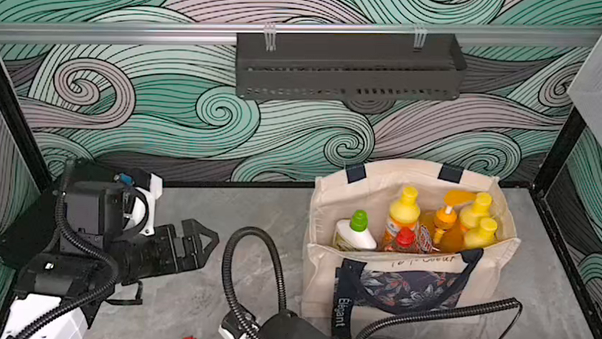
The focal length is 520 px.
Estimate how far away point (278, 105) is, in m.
1.12
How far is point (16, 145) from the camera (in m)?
1.15
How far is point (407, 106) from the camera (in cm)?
112.9
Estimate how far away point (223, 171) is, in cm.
124.7
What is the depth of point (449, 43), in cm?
96.5
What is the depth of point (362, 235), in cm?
94.2
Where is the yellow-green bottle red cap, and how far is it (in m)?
(405, 242), 0.891 m
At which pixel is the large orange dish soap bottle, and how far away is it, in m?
(448, 231), 0.926 m
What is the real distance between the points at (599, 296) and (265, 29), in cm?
85.7
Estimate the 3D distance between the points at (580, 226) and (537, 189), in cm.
15.7
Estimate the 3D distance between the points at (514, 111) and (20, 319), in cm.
105.4
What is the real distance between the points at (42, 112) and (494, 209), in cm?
93.5
